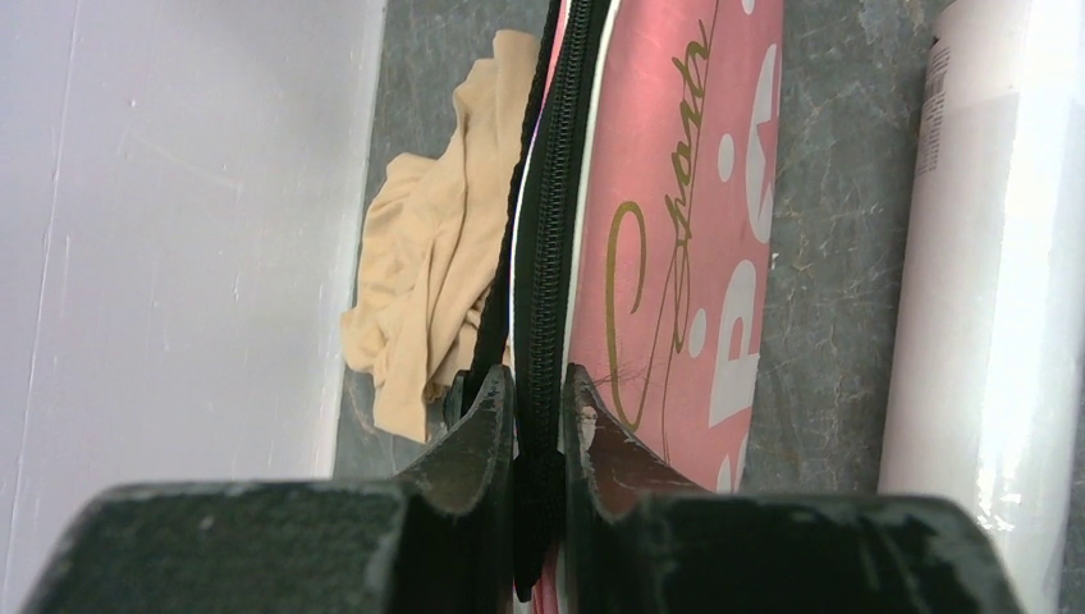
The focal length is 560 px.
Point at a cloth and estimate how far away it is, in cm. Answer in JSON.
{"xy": [435, 218], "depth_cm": 43.3}
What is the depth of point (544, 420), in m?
0.104
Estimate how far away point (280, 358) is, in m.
0.546
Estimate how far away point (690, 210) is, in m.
0.195
